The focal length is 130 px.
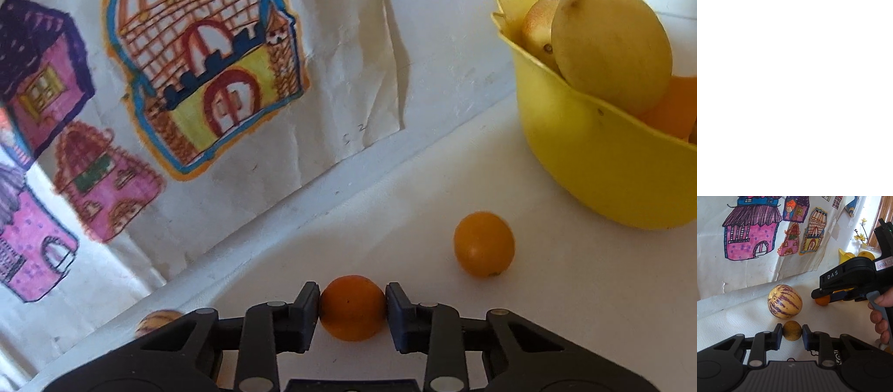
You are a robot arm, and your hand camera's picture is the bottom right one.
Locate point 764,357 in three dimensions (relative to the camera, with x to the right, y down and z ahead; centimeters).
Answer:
(-1.8, 3.8, 6.4)

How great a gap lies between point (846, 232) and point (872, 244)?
139 millimetres

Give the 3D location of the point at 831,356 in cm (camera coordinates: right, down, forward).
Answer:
(2.2, 3.7, 6.5)

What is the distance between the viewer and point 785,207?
140mm

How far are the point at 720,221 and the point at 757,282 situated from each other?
0.340 feet

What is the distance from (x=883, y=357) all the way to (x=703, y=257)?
174mm

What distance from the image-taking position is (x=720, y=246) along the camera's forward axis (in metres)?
0.110

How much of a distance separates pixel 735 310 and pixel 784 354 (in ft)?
0.312

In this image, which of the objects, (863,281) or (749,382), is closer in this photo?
(749,382)

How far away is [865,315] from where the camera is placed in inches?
11.08

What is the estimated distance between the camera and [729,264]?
129mm

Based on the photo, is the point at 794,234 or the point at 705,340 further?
the point at 794,234

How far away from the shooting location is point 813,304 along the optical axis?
253 millimetres

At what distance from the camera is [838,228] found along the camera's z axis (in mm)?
317

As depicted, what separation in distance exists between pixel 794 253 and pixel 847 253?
22.9 centimetres

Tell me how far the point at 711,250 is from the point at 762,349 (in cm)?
11.1

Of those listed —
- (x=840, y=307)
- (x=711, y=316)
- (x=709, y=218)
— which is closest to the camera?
(x=709, y=218)

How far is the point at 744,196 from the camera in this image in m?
0.094

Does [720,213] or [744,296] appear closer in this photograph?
[720,213]

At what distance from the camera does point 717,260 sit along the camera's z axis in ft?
0.376

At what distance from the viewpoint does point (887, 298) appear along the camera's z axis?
4.68 inches

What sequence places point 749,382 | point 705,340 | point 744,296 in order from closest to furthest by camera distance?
point 749,382, point 705,340, point 744,296

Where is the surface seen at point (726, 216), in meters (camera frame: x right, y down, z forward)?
(-0.070, -0.082, 0.095)
